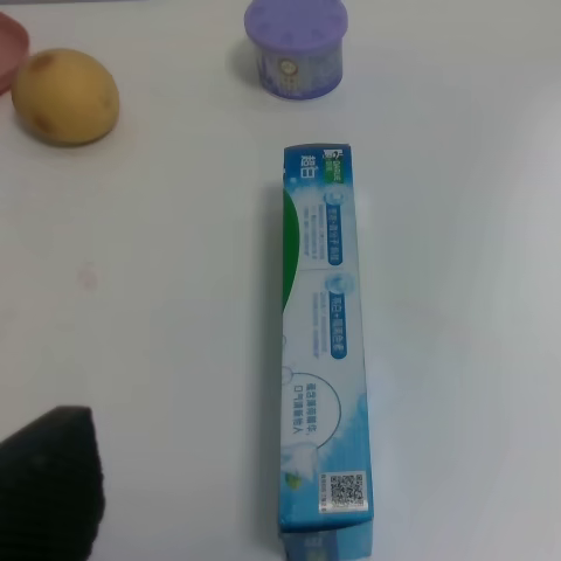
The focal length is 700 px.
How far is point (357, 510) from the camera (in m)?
0.293
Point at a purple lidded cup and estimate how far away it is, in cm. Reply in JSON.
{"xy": [298, 48], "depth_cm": 48.6}
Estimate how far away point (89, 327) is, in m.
0.408
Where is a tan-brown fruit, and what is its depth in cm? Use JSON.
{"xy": [64, 96], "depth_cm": 46.1}
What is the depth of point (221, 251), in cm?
44.5
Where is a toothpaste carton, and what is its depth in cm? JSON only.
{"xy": [321, 352], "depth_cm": 33.9}
